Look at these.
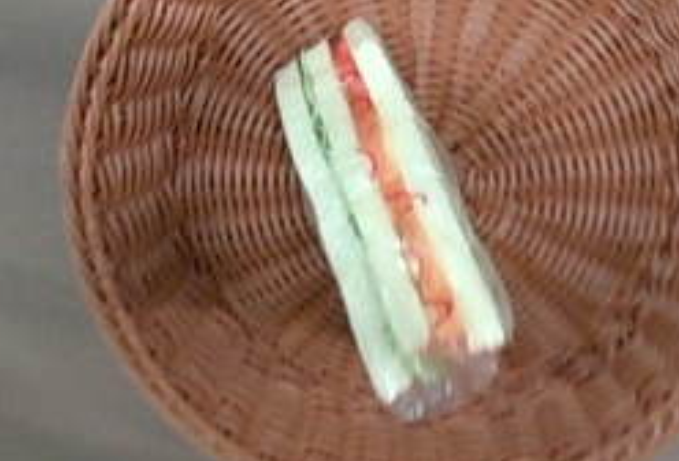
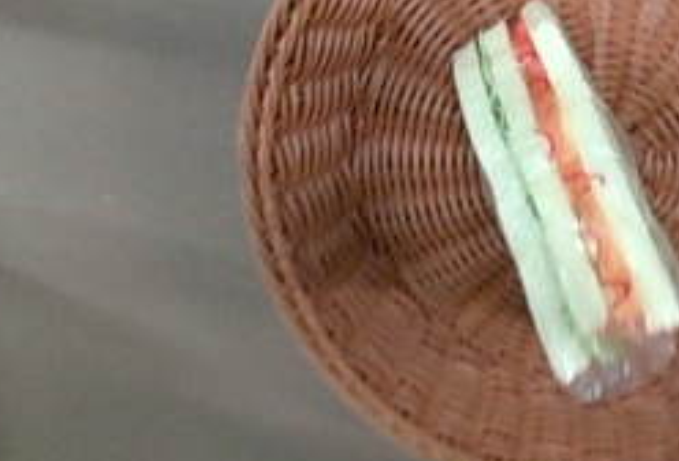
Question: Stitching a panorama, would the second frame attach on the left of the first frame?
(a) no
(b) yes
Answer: (b) yes

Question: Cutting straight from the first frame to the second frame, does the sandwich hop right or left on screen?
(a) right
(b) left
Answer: (a) right

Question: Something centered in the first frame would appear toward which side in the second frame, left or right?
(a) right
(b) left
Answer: (a) right

